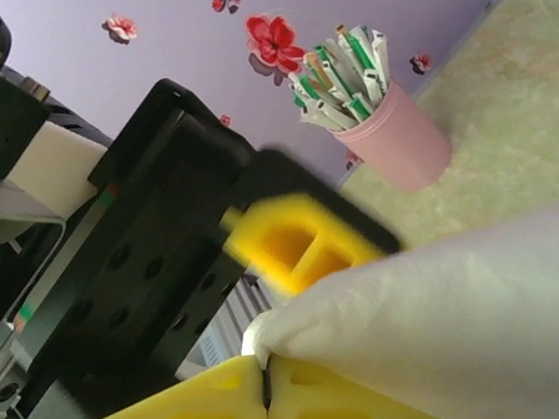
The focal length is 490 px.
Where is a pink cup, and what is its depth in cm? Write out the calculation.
Location: (398, 142)
Endpoints: (371, 167), (429, 117)
Size in pixels = √((429 − 371)² + (167 − 117)²) = 77 px
Actual size ≈ 10.1 cm
Depth = focal length × actual size / size in pixels = 490 × 10.1 / 77 = 64.3 cm
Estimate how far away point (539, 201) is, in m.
0.55
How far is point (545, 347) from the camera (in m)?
0.08
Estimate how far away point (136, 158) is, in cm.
12.2
